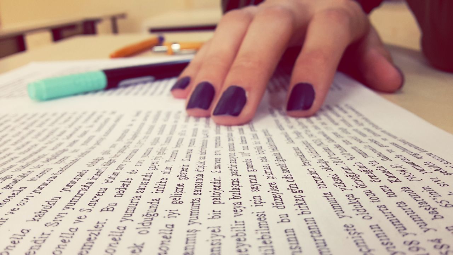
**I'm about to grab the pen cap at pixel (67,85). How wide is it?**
1.3 centimetres.

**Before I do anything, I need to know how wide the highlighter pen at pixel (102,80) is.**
1.2 centimetres.

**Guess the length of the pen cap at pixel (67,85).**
5.3 centimetres.

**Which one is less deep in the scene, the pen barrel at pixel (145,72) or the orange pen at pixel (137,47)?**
The pen barrel.

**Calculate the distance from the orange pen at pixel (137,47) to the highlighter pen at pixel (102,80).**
14.1 centimetres.

